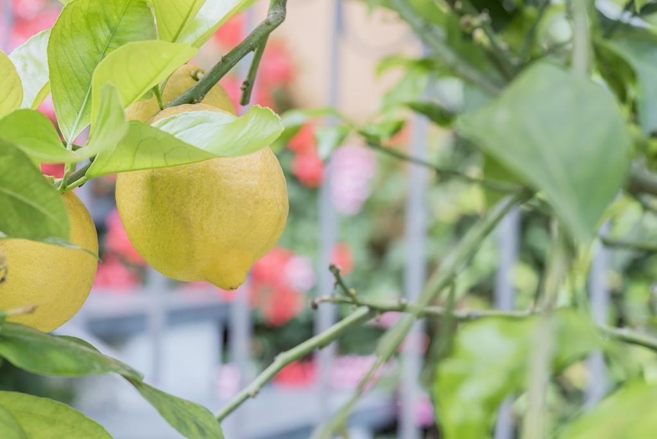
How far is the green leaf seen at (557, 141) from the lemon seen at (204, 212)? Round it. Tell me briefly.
Close to 6 inches.
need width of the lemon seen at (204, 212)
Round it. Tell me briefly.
3 inches wide.
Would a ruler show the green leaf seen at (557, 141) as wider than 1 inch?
yes
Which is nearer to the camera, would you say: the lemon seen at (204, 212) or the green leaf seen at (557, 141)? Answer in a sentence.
It's the green leaf.
